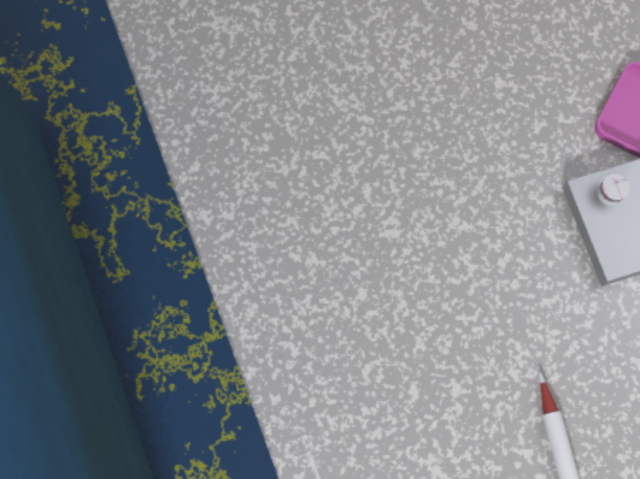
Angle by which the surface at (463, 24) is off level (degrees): 0
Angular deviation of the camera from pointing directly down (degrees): 14
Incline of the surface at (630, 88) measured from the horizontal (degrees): 0
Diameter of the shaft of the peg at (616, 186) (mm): 21
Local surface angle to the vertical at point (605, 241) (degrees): 90
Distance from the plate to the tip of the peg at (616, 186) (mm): 17
